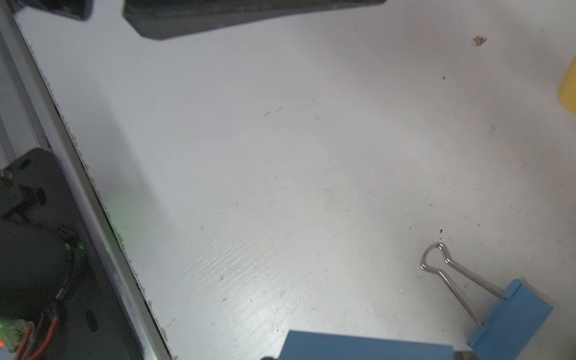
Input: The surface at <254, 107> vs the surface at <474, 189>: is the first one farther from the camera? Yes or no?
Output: yes
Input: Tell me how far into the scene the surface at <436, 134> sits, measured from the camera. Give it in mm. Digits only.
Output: 228
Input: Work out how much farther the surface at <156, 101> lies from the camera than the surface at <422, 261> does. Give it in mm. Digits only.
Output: 95
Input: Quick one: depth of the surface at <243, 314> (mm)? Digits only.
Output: 233
